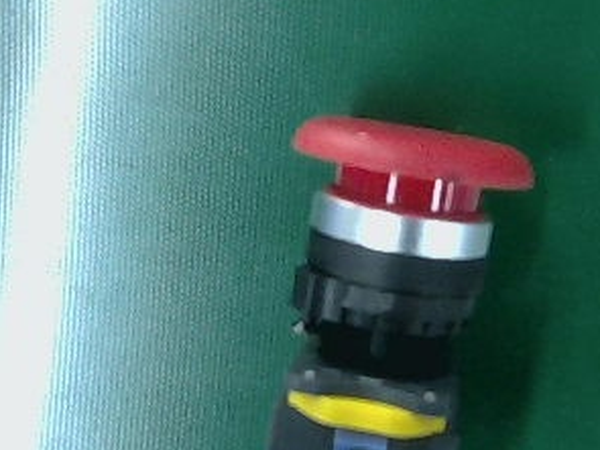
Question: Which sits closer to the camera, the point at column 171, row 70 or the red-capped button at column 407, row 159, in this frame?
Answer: The red-capped button at column 407, row 159.

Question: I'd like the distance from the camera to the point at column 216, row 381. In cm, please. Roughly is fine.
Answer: The depth is 18 cm.

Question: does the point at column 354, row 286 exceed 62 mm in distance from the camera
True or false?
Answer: True

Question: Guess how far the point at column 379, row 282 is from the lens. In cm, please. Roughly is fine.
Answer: 15 cm from the camera.

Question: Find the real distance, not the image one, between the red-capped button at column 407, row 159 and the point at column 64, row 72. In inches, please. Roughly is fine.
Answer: Close to 3 in.

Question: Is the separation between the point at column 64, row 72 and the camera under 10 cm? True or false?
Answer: False

